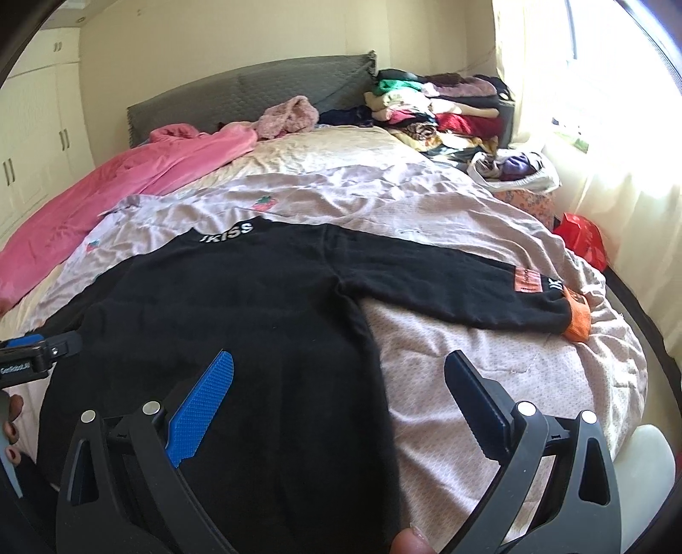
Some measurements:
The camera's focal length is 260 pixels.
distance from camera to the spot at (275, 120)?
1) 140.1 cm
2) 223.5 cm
1
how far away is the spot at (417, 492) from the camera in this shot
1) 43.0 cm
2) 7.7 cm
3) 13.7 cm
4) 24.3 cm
3
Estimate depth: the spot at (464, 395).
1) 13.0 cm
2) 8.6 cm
2
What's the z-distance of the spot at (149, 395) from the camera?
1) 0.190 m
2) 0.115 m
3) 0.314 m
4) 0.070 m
1
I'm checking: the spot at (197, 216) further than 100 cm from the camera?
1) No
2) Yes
1
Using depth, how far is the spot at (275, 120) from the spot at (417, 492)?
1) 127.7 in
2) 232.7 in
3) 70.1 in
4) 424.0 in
3
